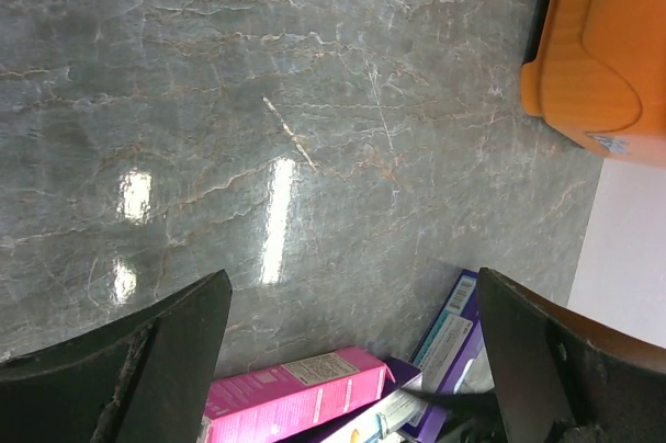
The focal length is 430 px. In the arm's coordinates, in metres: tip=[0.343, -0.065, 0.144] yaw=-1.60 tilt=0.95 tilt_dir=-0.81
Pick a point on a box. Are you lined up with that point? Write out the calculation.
Box: pixel (255, 409)
Spot straight below the gripper: (184, 213)
Gap right in the picture ≈ 0.017 m
Gap up in the picture ≈ -0.123 m
Picture right, in the arm's axes = (cos(yaw), sin(yaw)) = (cos(-1.60), sin(-1.60)) = (-0.029, -1.000)
Picture up, in the arm's axes = (-sin(yaw), cos(yaw)) = (1.000, -0.029)
Move = gap right × picture right + gap up × picture up = 0.017 × (-0.029, -1.000) + (-0.123) × (1.000, -0.029) = (-0.123, -0.013) m
Goal = tip + move = (0.343, -0.065) + (-0.123, -0.013) = (0.220, -0.078) m
Length of the move = √((-0.123)² + (-0.013)²) = 0.124 m
Lined up (within 0.02 m)? 0.124 ≥ 0.02, so no
